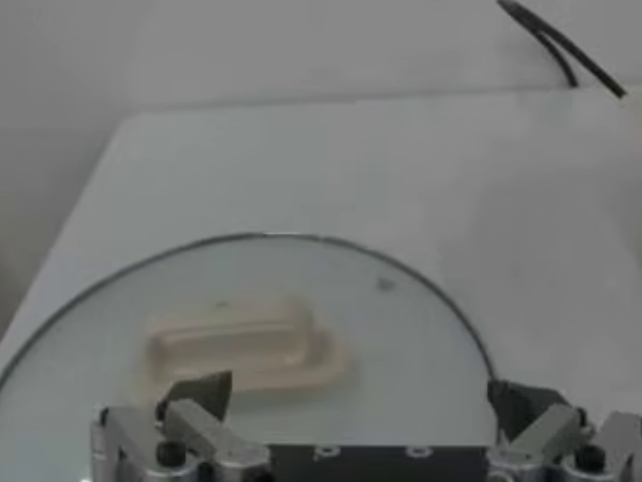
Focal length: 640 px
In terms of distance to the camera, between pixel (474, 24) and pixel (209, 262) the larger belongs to pixel (474, 24).
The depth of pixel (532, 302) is 0.40 meters.
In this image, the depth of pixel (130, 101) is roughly 0.62 meters.
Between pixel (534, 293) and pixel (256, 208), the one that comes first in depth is pixel (534, 293).
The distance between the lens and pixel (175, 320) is 0.32 meters.
